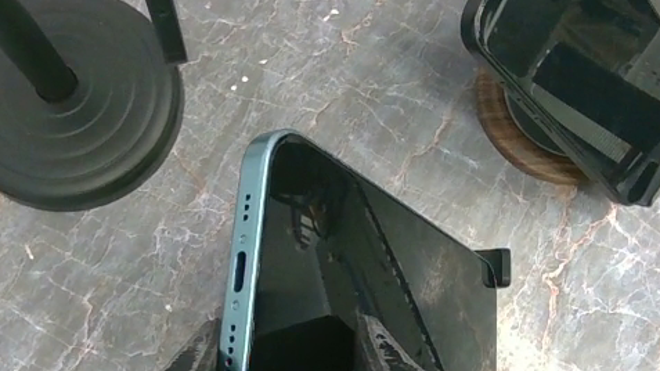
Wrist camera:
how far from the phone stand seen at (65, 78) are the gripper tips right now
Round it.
0.19 m

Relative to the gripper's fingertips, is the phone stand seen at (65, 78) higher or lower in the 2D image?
higher

